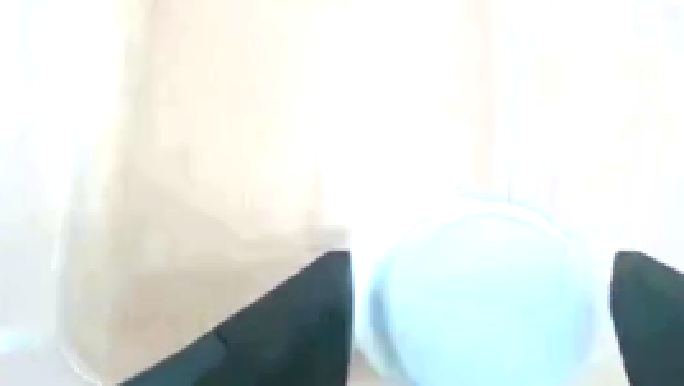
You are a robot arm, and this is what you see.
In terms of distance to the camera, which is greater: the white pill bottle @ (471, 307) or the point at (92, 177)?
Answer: point at (92, 177)
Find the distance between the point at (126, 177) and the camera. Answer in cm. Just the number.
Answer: 16.5
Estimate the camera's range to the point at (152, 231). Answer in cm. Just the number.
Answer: 16.4
